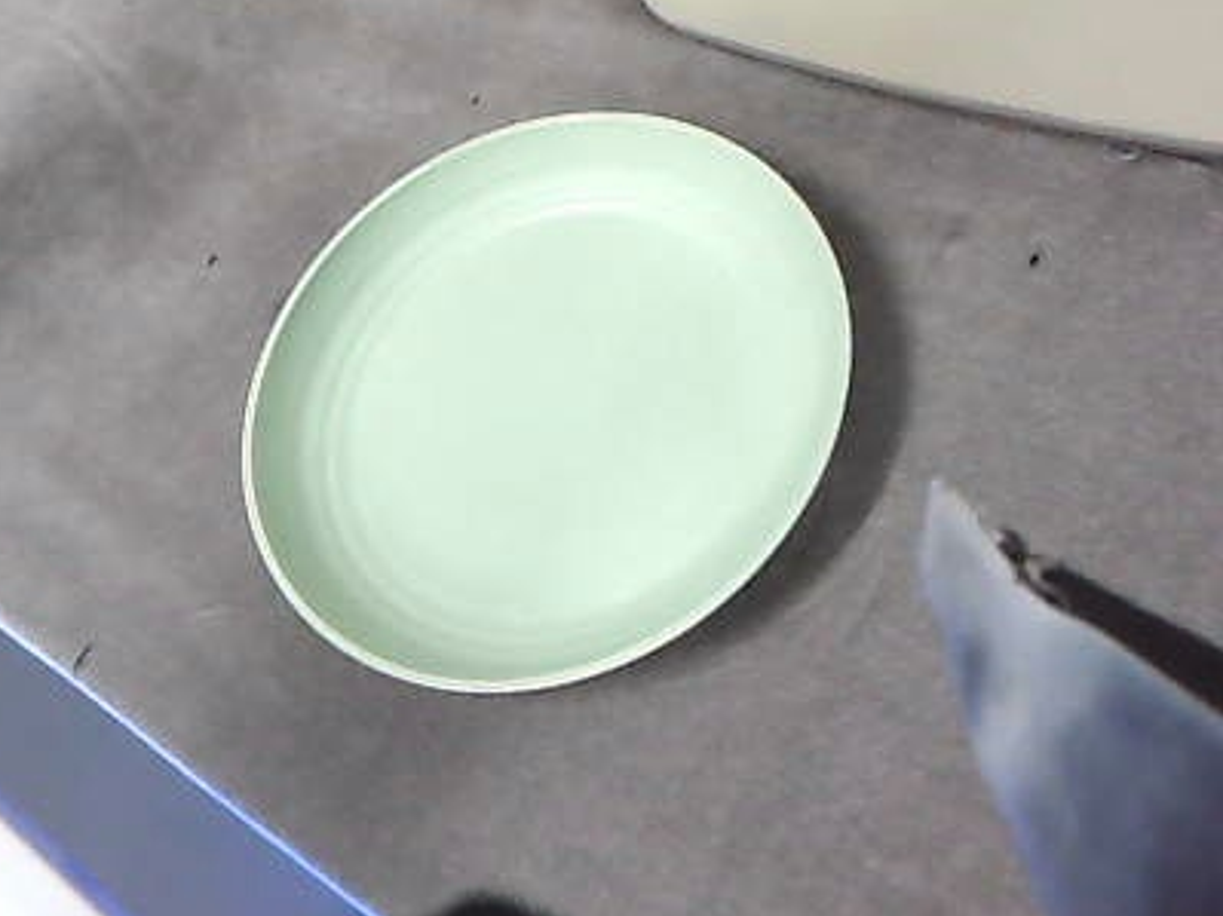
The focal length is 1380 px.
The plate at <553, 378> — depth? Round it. ~44 cm
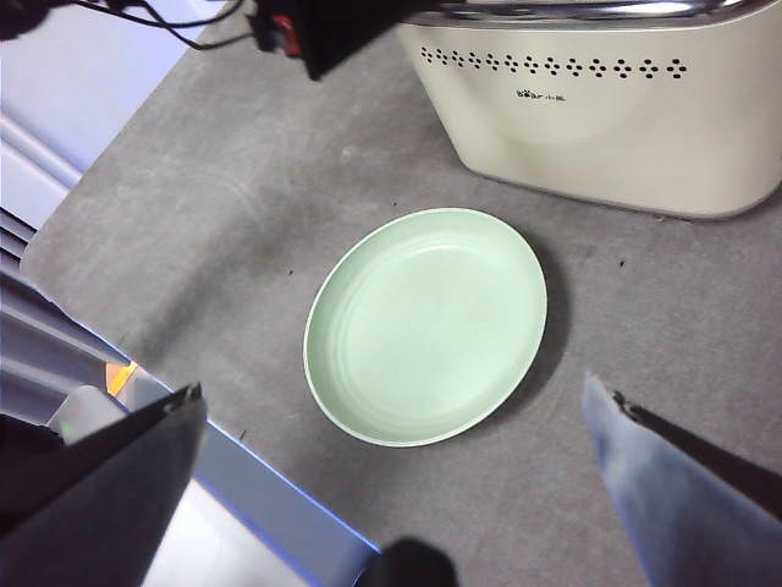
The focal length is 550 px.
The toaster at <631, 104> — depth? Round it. ~31 cm
